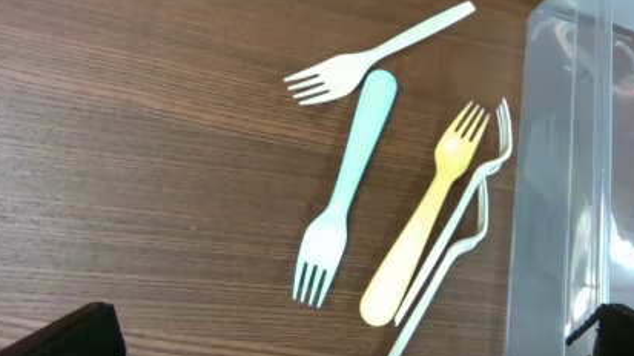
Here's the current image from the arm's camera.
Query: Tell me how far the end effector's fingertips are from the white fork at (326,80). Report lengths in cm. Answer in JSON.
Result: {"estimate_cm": 24.6}
